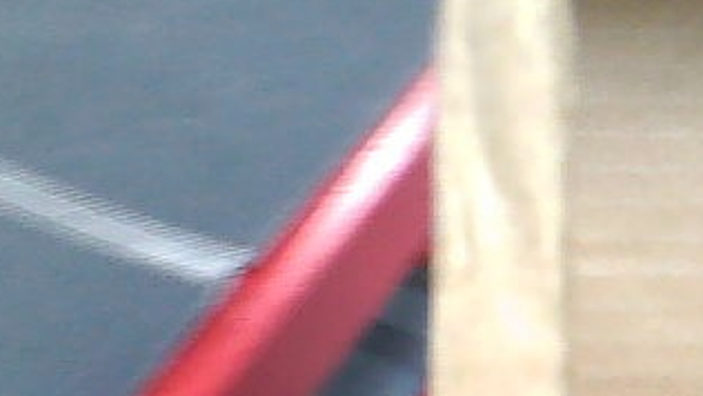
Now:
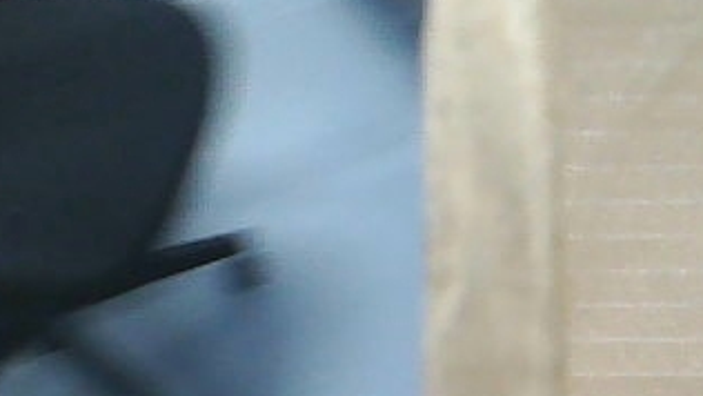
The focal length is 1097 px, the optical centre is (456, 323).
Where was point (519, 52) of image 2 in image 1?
[528, 55]
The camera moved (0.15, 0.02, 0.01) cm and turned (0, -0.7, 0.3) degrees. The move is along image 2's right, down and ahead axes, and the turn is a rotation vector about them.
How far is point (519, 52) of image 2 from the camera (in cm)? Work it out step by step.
In image 1: (528, 55)
Lens distortion: small
Without the rotation = (528, 55) rotated by (0, 0.7, -0.3) degrees = (540, 54)
Disparity in x = 540 − 519 = 21 px
Pixels from centre = 540 − 456 = 84 px
Depth = (focal length × move right − pixels from centre × move ahead) / disparity = (1097 × 0.15 − 84 × 0.01) / 21 = (164.55 − 0.84) / 21 = 163.71 / 21 = 7.8 cm
